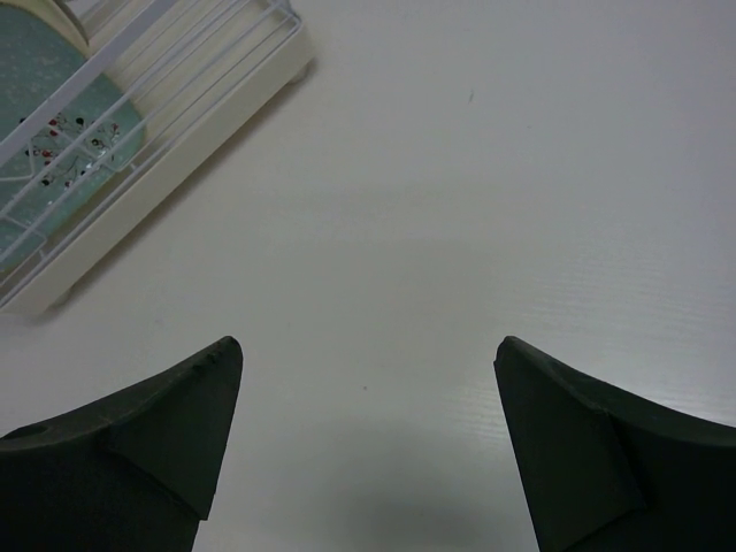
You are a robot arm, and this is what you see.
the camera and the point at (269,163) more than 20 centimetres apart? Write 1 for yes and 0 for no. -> 1
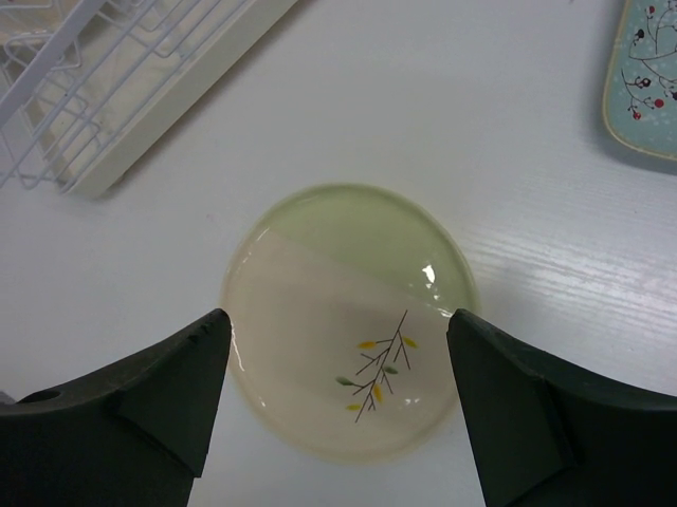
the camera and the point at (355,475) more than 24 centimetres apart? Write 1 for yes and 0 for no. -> 1
